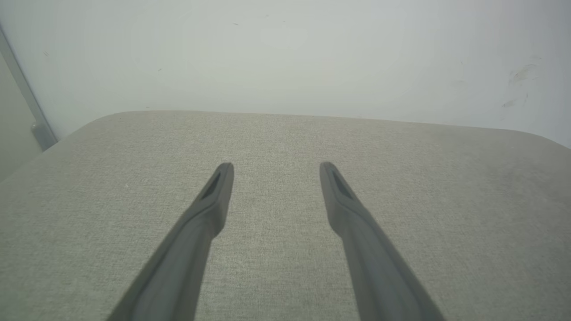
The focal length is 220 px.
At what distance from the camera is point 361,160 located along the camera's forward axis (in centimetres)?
33.2

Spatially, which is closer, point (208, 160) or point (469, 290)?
point (469, 290)

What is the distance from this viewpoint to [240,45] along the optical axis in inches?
22.41

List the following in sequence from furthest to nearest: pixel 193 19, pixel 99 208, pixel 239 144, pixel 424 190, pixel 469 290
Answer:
pixel 193 19, pixel 239 144, pixel 424 190, pixel 99 208, pixel 469 290

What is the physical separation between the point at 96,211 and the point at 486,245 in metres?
0.42

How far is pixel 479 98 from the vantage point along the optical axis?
654mm

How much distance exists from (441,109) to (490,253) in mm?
585

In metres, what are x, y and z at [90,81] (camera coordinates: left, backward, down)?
(0.552, -0.610, -0.203)

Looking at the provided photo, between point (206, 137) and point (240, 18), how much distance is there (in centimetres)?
35.0

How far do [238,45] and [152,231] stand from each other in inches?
19.85

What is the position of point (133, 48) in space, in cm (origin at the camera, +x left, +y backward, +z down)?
(39.7, -56.8, -27.4)

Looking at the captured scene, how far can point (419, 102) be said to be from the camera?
0.66 meters

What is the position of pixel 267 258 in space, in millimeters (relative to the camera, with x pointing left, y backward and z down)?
(14, -200, 98)

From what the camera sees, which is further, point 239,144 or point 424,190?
point 239,144

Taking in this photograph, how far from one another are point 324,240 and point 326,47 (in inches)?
20.30

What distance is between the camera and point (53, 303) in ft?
0.52

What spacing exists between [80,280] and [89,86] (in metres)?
0.66

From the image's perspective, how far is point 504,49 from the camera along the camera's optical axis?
58.0 centimetres

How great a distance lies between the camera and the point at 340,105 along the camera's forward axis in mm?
661

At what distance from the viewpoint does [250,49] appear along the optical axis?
57.5 centimetres

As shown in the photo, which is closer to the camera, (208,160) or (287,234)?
(287,234)

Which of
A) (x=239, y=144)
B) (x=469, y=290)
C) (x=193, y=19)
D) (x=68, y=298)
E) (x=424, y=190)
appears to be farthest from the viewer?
(x=193, y=19)

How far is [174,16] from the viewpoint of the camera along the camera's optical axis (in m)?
0.53
